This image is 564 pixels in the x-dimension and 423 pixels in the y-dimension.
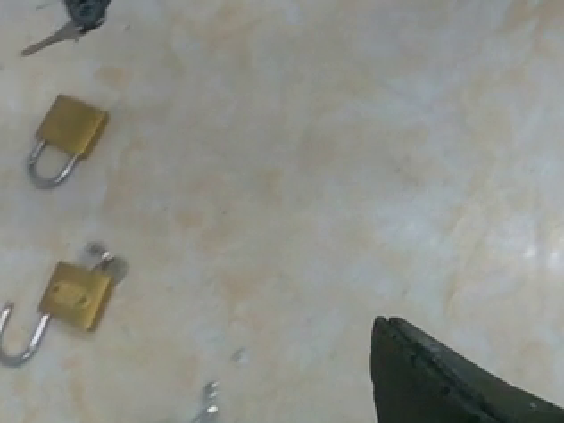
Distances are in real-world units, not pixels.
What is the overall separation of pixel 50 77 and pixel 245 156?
0.471 ft

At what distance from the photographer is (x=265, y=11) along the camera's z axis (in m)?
0.47

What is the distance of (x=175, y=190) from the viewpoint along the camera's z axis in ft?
1.44

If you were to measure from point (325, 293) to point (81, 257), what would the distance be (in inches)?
5.54

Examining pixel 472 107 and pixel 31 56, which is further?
pixel 31 56

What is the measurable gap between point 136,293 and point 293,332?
3.53 inches

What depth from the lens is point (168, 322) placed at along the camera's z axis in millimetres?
412

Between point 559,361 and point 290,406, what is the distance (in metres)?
0.13

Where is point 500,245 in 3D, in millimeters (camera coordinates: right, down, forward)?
(107, 17, 404)

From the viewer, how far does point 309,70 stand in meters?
0.46

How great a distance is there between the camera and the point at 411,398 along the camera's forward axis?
12.6cm

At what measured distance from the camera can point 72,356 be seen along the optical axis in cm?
41.2

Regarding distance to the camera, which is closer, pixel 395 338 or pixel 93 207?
pixel 395 338

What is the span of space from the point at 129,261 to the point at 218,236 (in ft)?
0.17

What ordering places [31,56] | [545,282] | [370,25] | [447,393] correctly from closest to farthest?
[447,393] → [545,282] → [370,25] → [31,56]

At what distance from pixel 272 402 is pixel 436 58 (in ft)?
0.69

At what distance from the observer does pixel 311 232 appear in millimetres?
420

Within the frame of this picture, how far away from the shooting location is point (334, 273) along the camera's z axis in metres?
0.41

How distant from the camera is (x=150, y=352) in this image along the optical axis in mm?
407

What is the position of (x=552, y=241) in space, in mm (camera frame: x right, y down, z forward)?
(131, 15, 402)

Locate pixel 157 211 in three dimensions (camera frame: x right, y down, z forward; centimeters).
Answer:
(-7.2, 0.0, 43.7)

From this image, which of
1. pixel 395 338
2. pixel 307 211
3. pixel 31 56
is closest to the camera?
pixel 395 338

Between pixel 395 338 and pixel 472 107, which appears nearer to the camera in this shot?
pixel 395 338
